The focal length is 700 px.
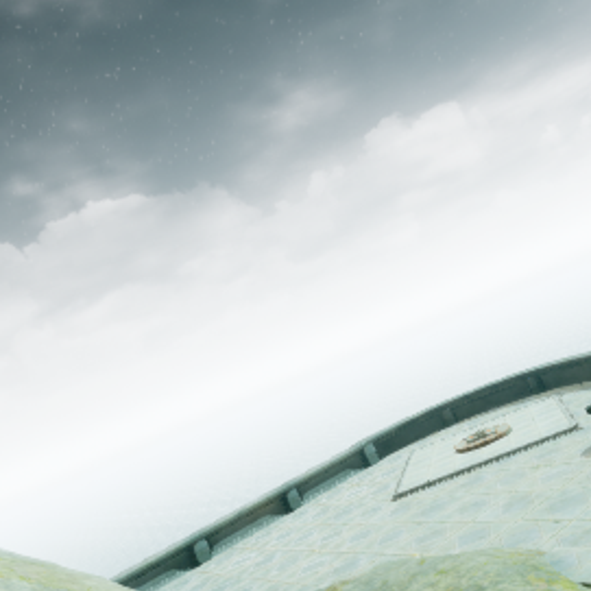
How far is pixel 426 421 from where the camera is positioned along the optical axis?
1161 inches

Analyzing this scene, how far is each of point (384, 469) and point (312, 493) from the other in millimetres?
2790

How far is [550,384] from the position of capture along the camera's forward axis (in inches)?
1087

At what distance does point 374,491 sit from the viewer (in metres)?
23.8

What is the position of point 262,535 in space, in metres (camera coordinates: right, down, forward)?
(-1.04, 7.63, 24.75)

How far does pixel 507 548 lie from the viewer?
13.8 metres

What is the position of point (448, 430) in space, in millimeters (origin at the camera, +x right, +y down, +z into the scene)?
(5993, 5026, 28535)

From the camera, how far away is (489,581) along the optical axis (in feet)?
38.6

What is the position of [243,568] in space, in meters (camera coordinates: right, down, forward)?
(-1.46, 7.54, 21.68)

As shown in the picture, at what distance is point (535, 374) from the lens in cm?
2778

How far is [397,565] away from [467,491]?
5127 millimetres

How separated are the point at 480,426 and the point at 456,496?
7.30m

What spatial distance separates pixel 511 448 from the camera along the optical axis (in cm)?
2114

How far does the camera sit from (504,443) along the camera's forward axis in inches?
866

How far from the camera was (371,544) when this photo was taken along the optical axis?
18.4 meters

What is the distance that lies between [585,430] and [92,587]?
13.1 metres

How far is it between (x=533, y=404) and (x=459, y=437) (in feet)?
9.49
